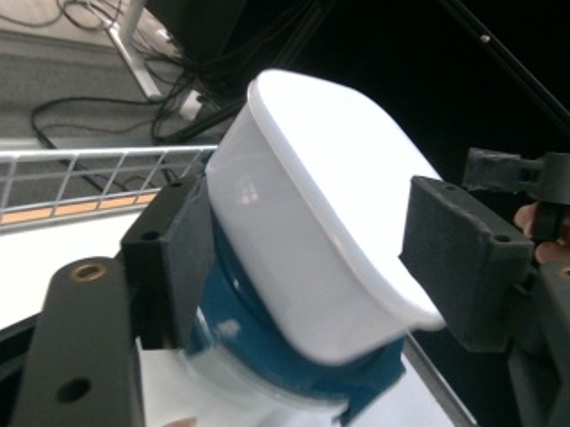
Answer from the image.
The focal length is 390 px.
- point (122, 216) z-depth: 24.4 cm
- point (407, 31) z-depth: 127.0 cm
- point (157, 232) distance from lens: 7.9 cm
